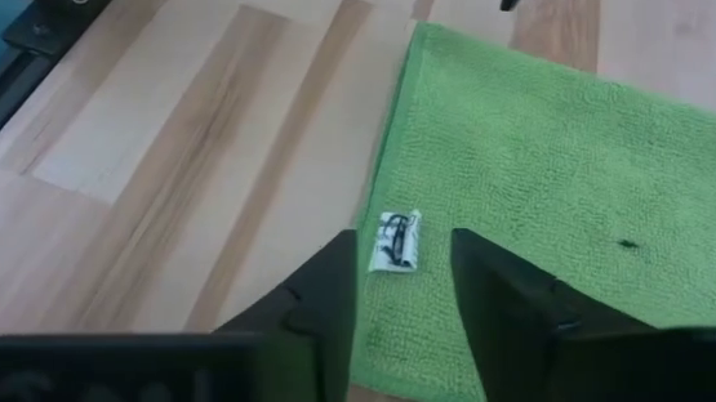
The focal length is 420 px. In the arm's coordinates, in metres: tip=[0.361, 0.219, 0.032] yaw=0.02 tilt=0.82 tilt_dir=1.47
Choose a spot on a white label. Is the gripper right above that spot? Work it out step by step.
White label: pixel (396, 244)
Going straight down, the gripper lands at: (372, 281)
Error right in the picture ≈ 0.009 m
Error up in the picture ≈ 0.015 m
Picture right, in the arm's axes = (cos(yaw), sin(yaw)) = (cos(0.02), sin(0.02)) = (1.000, 0.020)
Picture up, in the arm's axes = (-sin(yaw), cos(yaw)) = (-0.020, 1.000)
Move = error right × picture right + error up × picture up = 0.009 × (1.000, 0.020) + 0.015 × (-0.020, 1.000) = (0.009, 0.015) m
New position = tip + move = (0.361, 0.219) + (0.009, 0.015) = (0.370, 0.234) m
Length of the move = √(0.009² + 0.015²) = 0.017 m
Lined up (within 0.02 m)? 0.017 < 0.02, so yes
